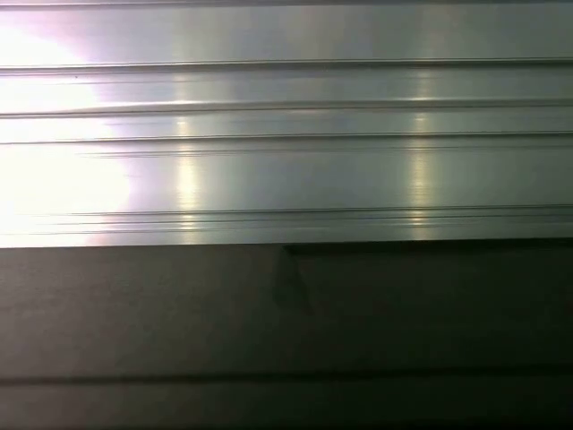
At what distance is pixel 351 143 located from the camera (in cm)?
22.7

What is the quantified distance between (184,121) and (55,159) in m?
0.092

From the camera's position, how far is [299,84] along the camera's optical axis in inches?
8.17

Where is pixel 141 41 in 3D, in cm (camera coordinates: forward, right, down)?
(19.7, -8.1, -10.0)

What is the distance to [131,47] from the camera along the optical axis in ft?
0.647

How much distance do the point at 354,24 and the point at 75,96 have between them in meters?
0.166

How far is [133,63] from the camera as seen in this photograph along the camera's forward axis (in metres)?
0.197

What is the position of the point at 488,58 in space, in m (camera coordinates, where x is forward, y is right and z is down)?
(0.202, 0.117, -0.093)

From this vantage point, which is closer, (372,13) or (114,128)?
(372,13)

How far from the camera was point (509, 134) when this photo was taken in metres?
0.224

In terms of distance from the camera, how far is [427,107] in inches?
8.48

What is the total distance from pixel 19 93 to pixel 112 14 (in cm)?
7.1

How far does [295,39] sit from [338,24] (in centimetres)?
2.5

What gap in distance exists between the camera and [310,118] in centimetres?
21.9

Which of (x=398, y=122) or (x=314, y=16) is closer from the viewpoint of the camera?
(x=314, y=16)

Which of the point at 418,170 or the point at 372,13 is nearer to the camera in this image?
the point at 372,13

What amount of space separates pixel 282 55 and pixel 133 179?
0.402ft

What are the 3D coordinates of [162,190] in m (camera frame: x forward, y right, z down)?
(0.235, -0.081, -0.020)

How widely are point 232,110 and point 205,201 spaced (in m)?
0.062

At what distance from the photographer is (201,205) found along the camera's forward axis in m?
0.239

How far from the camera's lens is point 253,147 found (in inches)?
9.01
